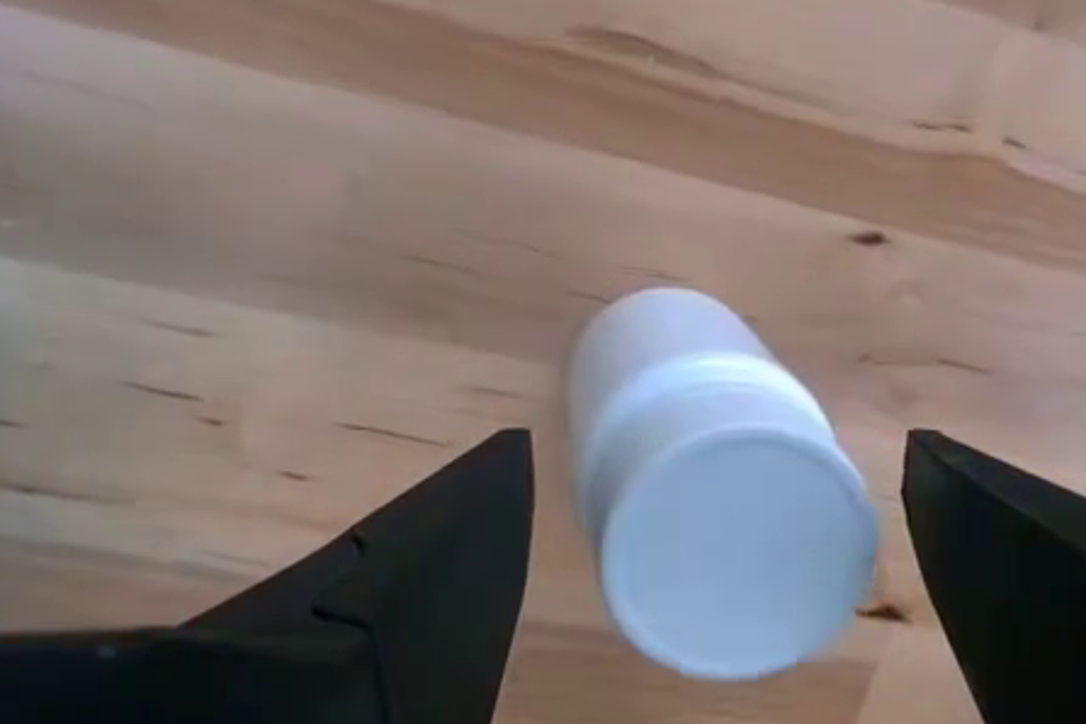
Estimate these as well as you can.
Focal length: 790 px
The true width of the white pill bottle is 0.032m.
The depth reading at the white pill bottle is 0.092m.
